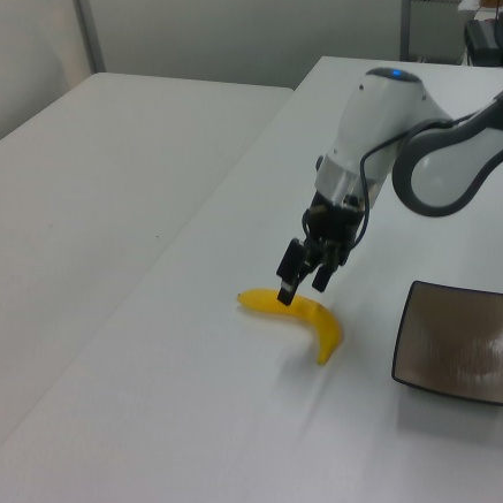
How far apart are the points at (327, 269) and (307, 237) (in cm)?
10.7
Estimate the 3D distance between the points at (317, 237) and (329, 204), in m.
0.049
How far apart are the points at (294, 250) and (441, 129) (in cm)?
25.0
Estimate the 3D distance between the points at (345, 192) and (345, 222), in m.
0.048
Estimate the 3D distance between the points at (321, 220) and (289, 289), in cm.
10.9
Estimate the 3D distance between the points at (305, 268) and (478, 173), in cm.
28.0
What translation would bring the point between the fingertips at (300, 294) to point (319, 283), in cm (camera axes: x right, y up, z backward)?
2.9, 1.4, -3.0
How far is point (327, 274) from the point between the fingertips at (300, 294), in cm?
5.3
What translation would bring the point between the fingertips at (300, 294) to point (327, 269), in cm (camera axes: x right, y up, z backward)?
4.0, 3.5, -1.8
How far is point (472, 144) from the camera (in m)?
0.800
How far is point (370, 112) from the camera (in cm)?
87.6
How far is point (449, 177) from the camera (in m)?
0.805
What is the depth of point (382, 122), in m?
0.877
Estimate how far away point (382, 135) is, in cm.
88.4
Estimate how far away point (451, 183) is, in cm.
80.7
